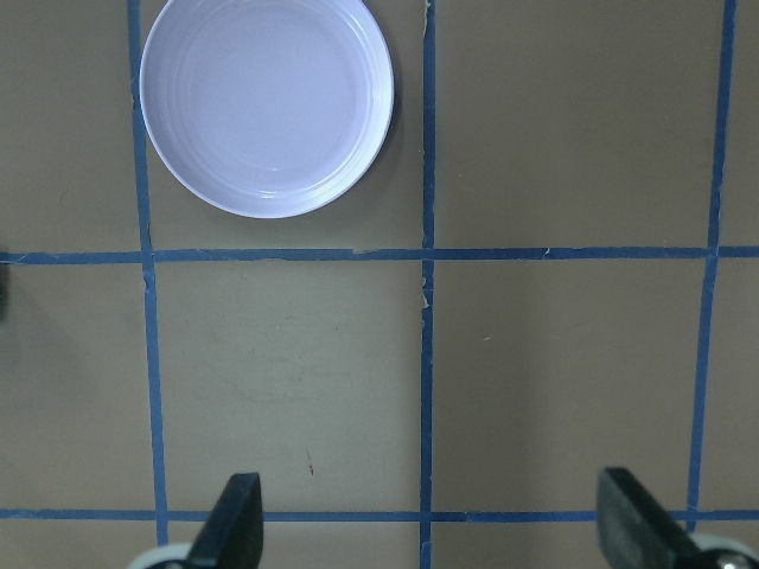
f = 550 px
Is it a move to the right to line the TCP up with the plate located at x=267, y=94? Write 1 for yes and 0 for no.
0

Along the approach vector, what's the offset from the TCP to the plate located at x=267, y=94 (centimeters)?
31.6 cm.

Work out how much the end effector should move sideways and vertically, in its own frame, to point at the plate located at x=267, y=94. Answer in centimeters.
11.0 cm left / 18.2 cm up.

